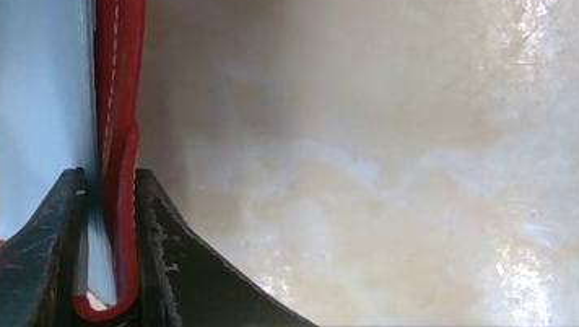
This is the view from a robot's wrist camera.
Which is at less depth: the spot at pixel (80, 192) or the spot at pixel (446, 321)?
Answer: spot at pixel (80, 192)
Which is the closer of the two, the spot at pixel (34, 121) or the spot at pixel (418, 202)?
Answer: spot at pixel (34, 121)
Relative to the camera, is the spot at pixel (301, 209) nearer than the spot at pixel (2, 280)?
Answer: no
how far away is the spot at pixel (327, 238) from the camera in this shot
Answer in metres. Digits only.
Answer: 0.176
